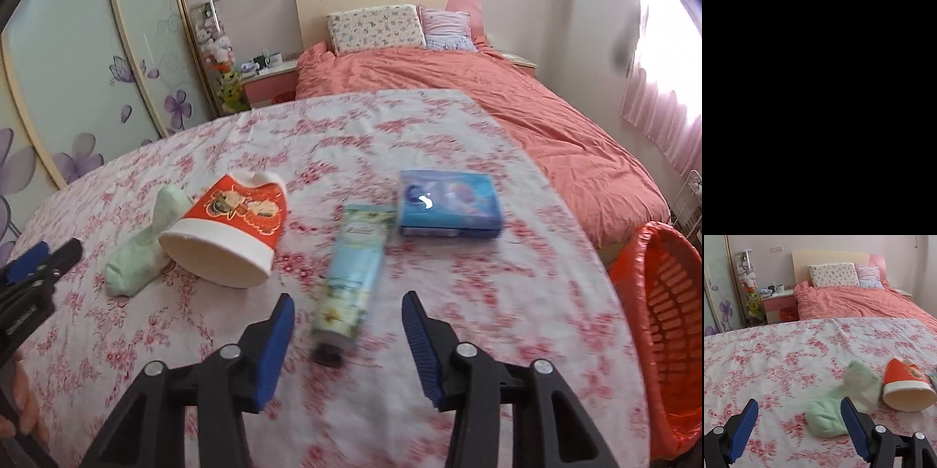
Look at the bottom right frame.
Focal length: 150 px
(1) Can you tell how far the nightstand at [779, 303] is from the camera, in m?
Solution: 1.783 m
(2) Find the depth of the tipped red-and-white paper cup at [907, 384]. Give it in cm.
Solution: 16.1 cm
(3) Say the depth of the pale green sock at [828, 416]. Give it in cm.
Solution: 16.2 cm
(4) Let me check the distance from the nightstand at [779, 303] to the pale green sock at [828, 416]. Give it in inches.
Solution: 72.6 in
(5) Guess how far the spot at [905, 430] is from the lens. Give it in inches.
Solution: 5.9 in
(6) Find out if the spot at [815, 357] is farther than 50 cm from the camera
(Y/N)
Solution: N
